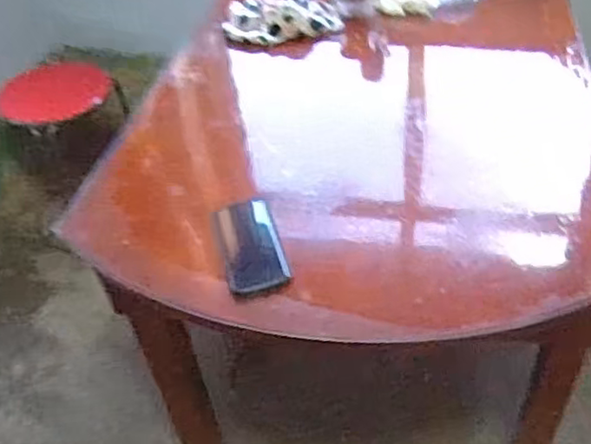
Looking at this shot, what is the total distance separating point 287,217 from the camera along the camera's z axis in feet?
3.131

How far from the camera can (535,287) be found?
0.834 meters

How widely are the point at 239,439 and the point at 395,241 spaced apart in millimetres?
777

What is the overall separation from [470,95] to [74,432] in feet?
3.812

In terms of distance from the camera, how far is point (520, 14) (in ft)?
4.388

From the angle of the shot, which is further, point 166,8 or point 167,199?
point 166,8

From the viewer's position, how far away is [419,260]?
880 mm

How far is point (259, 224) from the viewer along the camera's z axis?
90.4 cm

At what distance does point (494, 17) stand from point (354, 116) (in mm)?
631

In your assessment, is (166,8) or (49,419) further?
(166,8)

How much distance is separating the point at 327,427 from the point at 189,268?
0.667 m

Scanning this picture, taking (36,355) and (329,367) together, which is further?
(36,355)

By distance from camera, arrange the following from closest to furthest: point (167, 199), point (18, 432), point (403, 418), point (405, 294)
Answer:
1. point (405, 294)
2. point (167, 199)
3. point (403, 418)
4. point (18, 432)

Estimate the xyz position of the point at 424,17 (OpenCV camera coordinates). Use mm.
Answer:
(288, -453, 1356)

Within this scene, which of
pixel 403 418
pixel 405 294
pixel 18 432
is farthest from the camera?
pixel 18 432

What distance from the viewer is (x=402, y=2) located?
1.356m

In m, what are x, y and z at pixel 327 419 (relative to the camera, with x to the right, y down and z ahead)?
(0.080, 0.436, 1.446)

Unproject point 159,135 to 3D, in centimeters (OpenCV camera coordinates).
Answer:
(-22.3, -14.8, 113.4)

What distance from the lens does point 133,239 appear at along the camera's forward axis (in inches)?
38.96

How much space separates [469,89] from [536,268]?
0.558 metres

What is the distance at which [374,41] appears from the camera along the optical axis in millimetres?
1440

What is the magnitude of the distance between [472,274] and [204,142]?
53.3 cm

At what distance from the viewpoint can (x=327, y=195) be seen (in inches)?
39.17
